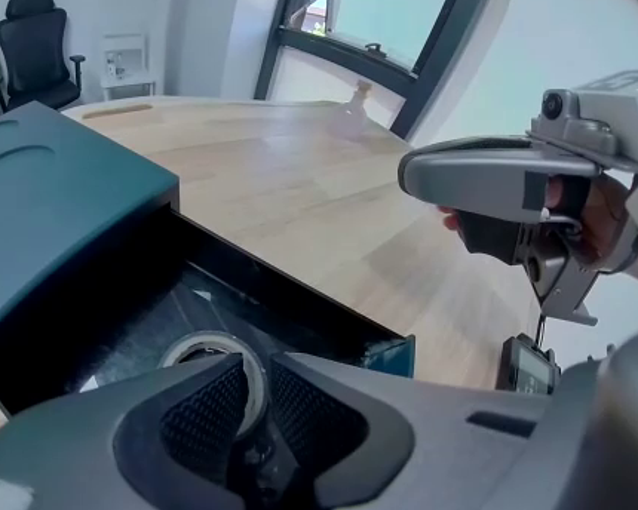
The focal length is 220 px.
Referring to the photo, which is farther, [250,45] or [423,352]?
[250,45]

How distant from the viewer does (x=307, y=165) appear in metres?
0.310

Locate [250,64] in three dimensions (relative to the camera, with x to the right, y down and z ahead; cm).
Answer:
(-34.9, -113.9, 103.1)

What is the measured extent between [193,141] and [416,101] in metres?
0.871

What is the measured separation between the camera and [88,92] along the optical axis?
0.971m

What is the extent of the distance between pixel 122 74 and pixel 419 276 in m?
2.130

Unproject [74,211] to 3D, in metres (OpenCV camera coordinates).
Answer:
(-0.110, -0.020, 0.063)

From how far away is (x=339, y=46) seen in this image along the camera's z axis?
83.7 cm

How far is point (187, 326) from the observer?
0.397ft

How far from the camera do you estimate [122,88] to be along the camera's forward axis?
1.191 meters

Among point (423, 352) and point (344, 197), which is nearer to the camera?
point (423, 352)

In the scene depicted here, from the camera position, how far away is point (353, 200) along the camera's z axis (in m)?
0.296

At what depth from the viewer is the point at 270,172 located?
26.4 centimetres

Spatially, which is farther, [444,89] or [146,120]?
[444,89]

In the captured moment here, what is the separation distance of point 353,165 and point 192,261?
1.044 feet

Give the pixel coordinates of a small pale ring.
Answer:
[257, 396]

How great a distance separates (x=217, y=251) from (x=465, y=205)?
14.4cm

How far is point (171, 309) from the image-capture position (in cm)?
12.1
